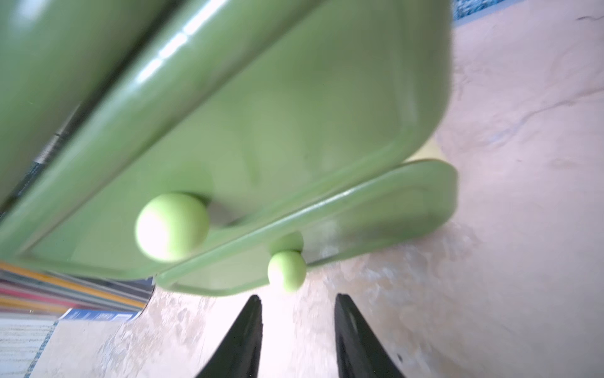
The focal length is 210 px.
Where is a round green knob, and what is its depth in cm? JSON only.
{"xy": [286, 264], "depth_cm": 12.9}
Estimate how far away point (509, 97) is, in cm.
14.7
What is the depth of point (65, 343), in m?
0.35
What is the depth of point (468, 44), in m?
0.18
